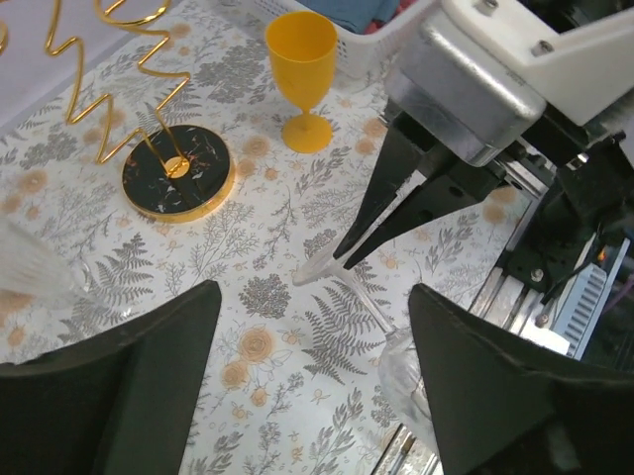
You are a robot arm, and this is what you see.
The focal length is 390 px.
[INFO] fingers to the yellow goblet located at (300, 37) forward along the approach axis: 40.9 cm
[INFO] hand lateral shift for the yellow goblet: left: 1.8 cm
